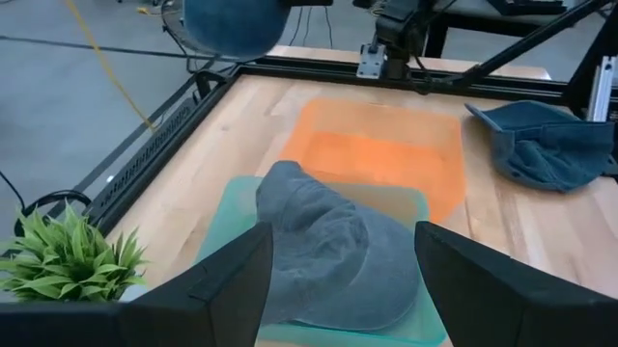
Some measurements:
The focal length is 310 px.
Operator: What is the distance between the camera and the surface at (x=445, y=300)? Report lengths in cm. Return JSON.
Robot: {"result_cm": 8.6}
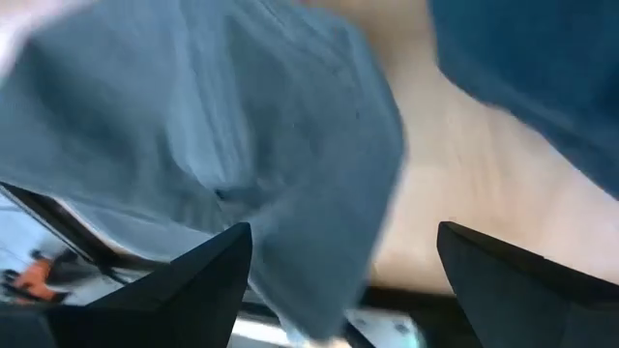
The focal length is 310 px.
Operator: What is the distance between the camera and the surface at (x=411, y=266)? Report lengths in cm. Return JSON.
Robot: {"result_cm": 22.1}
